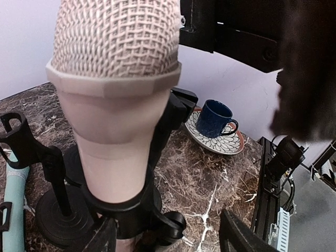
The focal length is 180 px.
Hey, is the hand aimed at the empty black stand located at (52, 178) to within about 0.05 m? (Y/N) N
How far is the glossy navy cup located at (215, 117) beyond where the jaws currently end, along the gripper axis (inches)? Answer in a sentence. The approach depth from the fingertips to the glossy navy cup located at (215, 117) is about 15.1 in.
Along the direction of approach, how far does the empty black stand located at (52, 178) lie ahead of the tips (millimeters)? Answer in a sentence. The remaining forward travel before the fingers are even with the empty black stand located at (52, 178) is 56 mm.
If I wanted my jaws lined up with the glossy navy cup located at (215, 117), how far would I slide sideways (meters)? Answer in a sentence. The arm's lateral step to align the jaws with the glossy navy cup located at (215, 117) is 0.137 m right.
